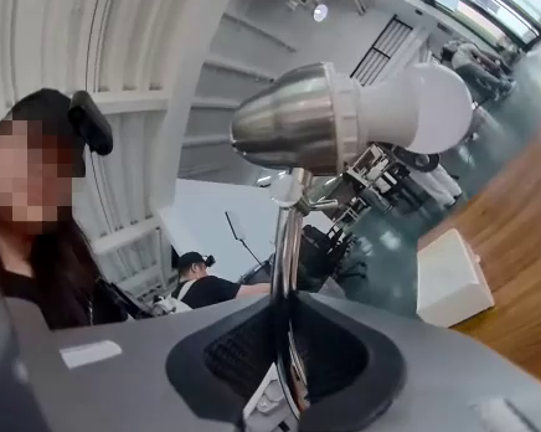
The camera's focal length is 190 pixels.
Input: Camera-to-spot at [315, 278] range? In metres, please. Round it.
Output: 2.4 m
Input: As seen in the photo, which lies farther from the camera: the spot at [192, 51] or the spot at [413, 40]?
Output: The spot at [413, 40]
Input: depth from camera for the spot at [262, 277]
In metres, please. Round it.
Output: 2.6 m
